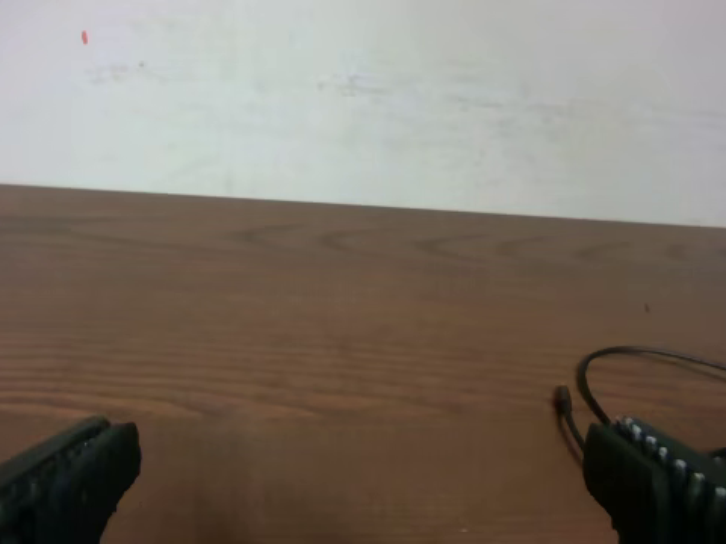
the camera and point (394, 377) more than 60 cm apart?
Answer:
no
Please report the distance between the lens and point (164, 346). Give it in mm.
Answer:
358 mm
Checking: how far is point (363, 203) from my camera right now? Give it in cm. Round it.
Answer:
63 cm
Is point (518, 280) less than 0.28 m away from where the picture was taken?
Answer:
no
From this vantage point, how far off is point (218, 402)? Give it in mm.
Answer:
318 mm
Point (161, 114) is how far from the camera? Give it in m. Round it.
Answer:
0.54 m
